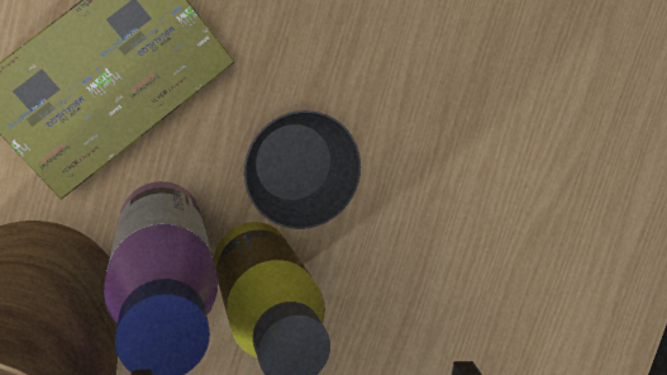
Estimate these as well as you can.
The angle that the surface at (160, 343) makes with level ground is 0 deg.
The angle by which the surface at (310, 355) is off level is 0 deg.
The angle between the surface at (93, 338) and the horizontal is 89 deg.
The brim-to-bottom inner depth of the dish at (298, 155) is 2.3 cm.
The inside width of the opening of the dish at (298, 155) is 6.2 cm.
